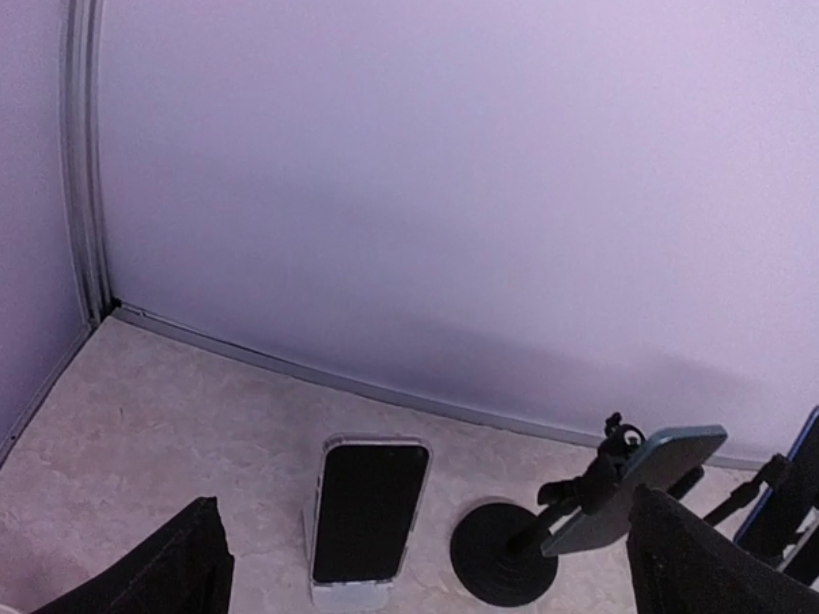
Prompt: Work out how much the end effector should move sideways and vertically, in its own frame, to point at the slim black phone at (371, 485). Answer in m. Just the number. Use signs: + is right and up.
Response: (-0.035, -0.164)

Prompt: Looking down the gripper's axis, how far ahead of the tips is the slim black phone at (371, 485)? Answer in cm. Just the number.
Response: 15.1

